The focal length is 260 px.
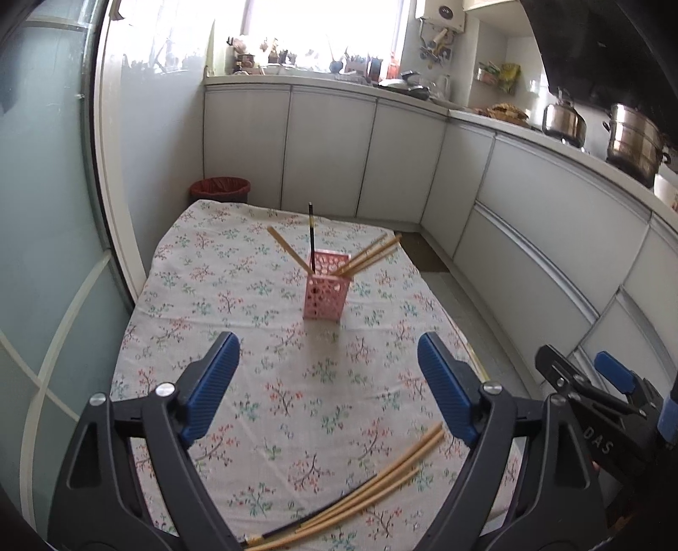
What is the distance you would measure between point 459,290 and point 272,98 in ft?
4.049

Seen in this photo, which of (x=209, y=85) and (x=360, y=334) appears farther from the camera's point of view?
(x=209, y=85)

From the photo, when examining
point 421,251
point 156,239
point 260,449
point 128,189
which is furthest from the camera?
point 421,251

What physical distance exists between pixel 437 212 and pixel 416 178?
0.213 metres

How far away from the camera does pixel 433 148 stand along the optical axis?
119.6cm

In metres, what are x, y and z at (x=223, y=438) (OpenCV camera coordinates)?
(-0.132, 0.213, 0.257)

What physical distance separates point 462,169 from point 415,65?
0.990 m

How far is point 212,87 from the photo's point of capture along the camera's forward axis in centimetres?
86.4

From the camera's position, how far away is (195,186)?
97.8cm

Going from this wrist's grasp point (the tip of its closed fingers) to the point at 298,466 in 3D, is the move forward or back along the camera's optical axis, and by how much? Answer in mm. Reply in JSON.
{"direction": "forward", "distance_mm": 115}

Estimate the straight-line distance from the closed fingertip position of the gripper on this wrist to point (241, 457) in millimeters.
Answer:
246

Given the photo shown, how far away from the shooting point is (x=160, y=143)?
2.019 feet

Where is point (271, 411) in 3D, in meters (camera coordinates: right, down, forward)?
(-0.076, 0.190, 0.305)

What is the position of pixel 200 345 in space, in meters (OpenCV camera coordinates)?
(-0.205, 0.122, 0.369)

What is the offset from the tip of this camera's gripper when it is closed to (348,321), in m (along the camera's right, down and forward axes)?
(0.036, 0.060, 0.338)

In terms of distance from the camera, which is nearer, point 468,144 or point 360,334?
point 360,334

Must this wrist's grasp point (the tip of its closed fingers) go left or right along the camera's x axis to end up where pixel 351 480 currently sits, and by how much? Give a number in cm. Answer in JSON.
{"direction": "right", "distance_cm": 2.8}

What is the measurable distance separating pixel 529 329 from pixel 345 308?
0.704 m

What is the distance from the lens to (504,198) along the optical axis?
0.811 m

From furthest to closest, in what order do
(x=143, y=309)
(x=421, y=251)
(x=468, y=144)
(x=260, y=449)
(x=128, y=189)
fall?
1. (x=421, y=251)
2. (x=468, y=144)
3. (x=128, y=189)
4. (x=143, y=309)
5. (x=260, y=449)

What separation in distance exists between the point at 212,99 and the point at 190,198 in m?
0.470

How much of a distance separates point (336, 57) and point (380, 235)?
1.429 meters

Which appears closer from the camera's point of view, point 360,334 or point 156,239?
point 360,334

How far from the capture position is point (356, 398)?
0.339 meters

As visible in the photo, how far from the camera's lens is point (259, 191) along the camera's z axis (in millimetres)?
1217

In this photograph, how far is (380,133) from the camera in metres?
1.128

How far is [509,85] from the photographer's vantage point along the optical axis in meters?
1.047
